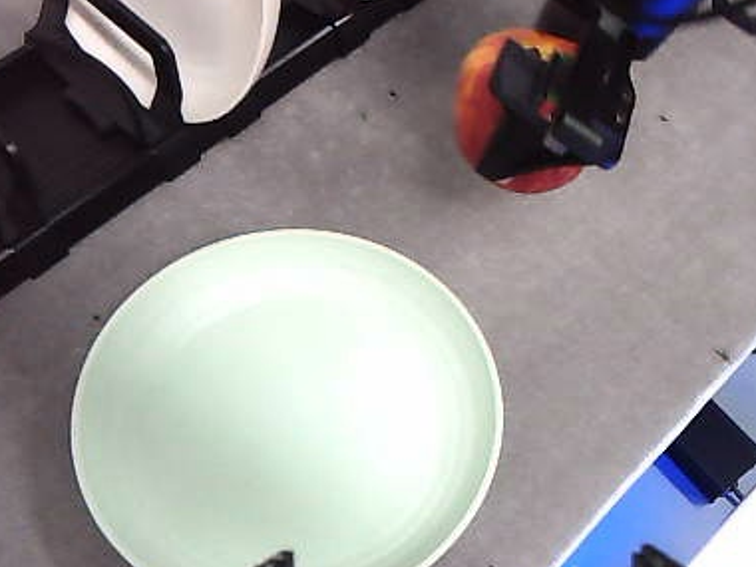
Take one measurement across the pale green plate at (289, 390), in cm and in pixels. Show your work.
Actual span ≈ 19.9 cm
Edge pixels: (77, 393), (497, 447)
Apparent span = √((497 - 77)² + (447 - 393)²) = 423 px
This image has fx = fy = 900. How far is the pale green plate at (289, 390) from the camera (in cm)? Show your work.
Depth = focal length · actual span / apparent span = 900 · 19.9 / 423 = 42.3 cm
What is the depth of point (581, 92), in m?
0.411
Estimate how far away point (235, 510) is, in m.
0.428
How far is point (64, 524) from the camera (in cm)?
42.5
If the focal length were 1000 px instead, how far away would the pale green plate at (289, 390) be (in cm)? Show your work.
Depth = focal length · actual span / apparent span = 1000 · 19.9 / 423 = 47.0 cm
